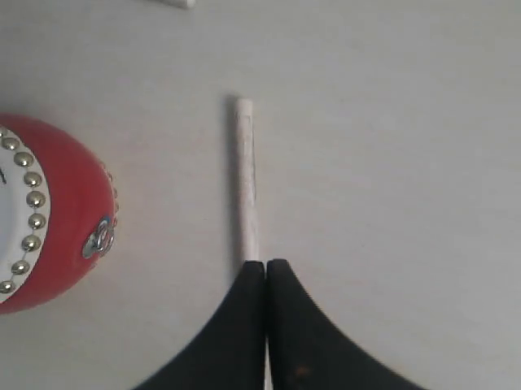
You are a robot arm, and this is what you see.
Relative to the drumstick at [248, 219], tell me if the red drum is right or left in the image. Answer: left
Would the fingertips move past the drumstick with the gripper advancing 0.27 m? Write 1 for yes and 0 for no. Answer: 1
